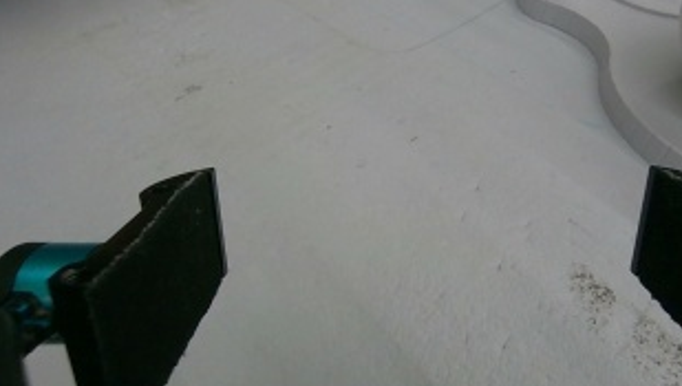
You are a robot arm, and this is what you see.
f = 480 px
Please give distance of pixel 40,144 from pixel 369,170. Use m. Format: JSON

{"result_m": 0.162}

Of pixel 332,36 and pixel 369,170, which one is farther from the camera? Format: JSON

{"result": "pixel 332,36"}

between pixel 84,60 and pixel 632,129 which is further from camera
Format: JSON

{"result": "pixel 84,60"}

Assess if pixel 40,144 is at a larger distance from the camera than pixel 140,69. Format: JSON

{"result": false}

